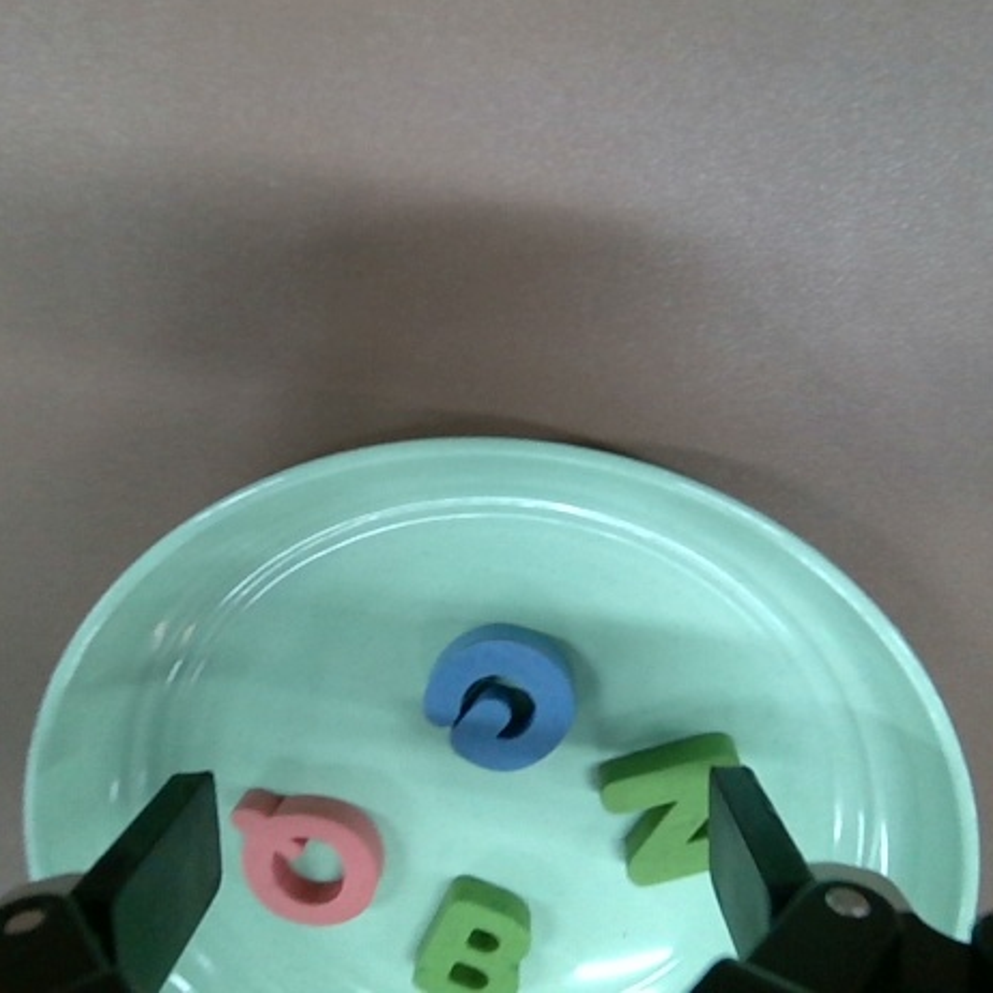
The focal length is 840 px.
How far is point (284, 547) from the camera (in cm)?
17.0
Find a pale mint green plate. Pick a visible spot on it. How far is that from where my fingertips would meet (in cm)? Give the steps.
Where the fingertips would meet: pixel (464, 783), depth ~ 16.4 cm
Pale mint green plate: pixel (263, 650), depth ~ 18.4 cm
Forward = object depth - fingertip depth = 18.4 - 16.4 = 2.0 cm
Right of the fingertips ~ -4.6 cm
Down from the fingertips ~ -2.2 cm
Distance = sqrt(forward**2 + right**2 + down**2) = sqrt(2.0**2 + (-4.6)**2 + (-2.2)**2) = 5.5 cm
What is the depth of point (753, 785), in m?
0.14
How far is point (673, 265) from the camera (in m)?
0.16
